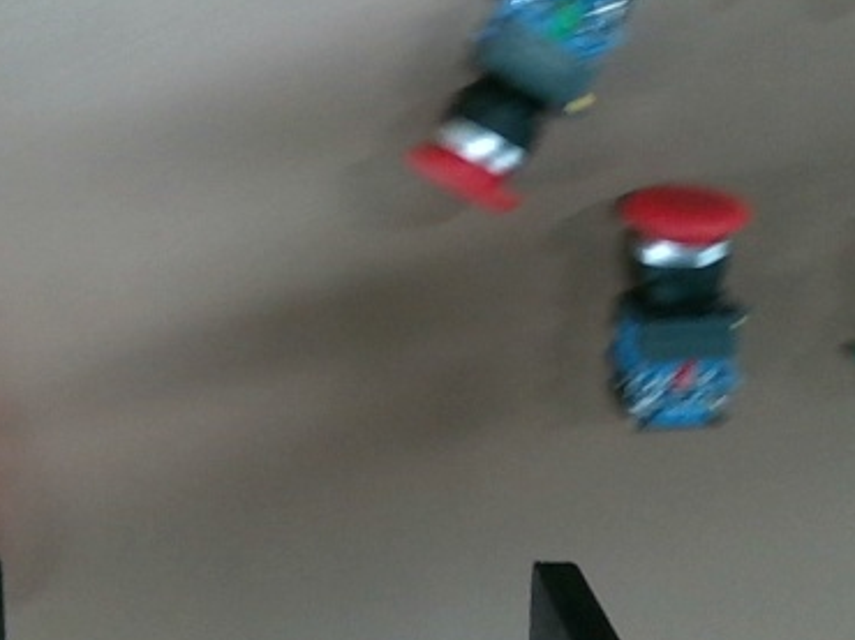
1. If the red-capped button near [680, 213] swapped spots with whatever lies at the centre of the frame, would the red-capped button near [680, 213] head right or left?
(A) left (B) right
(A)
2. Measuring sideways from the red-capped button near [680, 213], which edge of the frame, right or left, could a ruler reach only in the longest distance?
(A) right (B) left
(B)
